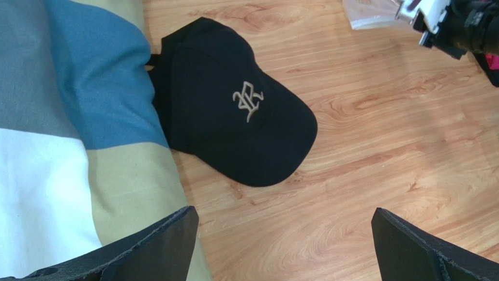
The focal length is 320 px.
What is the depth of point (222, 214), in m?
0.43
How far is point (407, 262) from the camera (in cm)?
10.8
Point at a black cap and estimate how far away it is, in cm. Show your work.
Position in the image: (227, 116)
Edge pixels: (162, 45), (286, 177)
Apparent size = sqrt((286 - 162)**2 + (177 - 45)**2) = 181 px
True size ~ 23.7 cm
Distance = focal length * true size / apparent size = 320 * 23.7 / 181 = 41.9 cm
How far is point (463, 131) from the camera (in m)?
0.56
